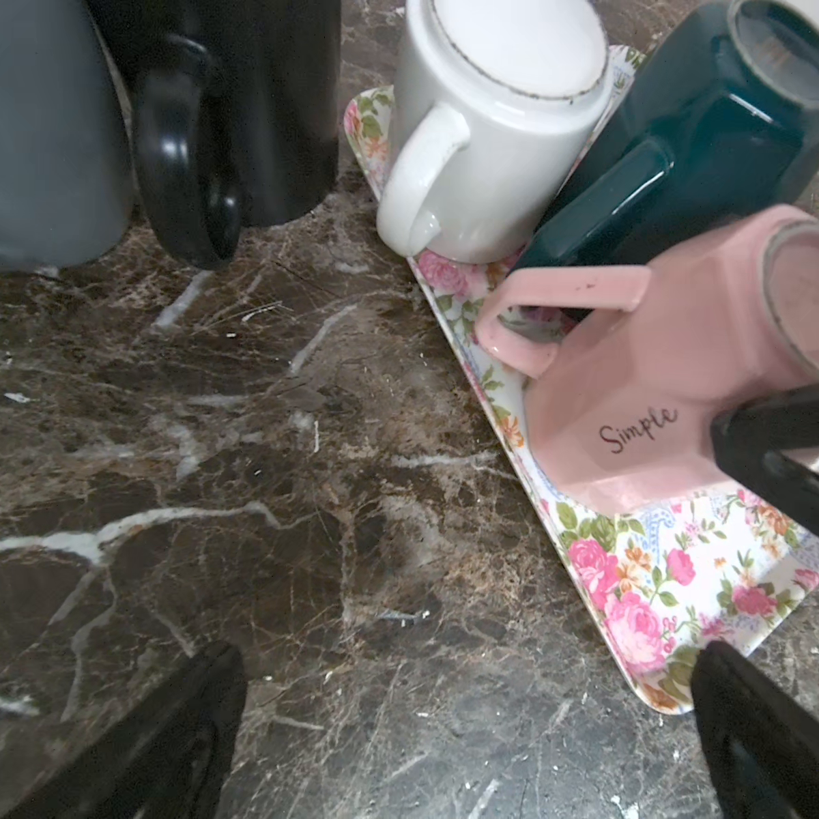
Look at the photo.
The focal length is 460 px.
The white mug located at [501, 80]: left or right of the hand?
right

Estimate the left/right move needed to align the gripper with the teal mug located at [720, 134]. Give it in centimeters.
right 8.2 centimeters

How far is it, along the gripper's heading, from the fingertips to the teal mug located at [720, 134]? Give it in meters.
0.103 meters

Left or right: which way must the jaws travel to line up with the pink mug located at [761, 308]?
right

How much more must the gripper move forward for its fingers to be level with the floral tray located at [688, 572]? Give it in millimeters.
97 millimeters

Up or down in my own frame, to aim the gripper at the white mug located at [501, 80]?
up

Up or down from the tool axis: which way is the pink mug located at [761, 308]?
up

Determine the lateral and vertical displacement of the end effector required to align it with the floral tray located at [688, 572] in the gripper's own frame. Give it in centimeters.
right 10.6 centimeters, then down 7.2 centimeters

